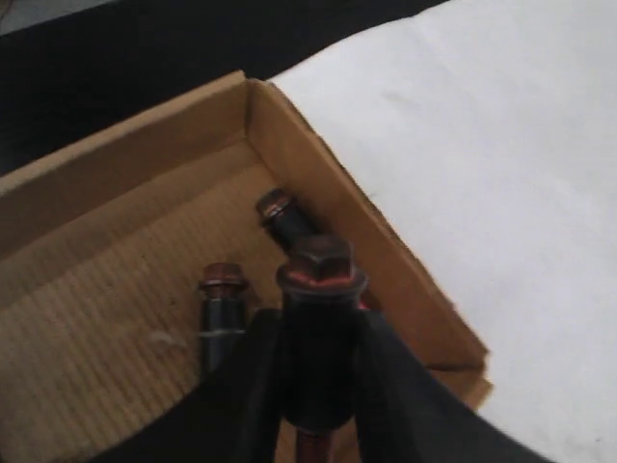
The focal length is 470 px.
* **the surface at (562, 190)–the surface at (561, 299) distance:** 5.8 centimetres
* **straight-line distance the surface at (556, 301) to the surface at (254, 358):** 18.7 centimetres
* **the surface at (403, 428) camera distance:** 6.9 centimetres
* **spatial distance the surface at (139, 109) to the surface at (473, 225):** 16.0 centimetres
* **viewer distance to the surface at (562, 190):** 24.9 centimetres
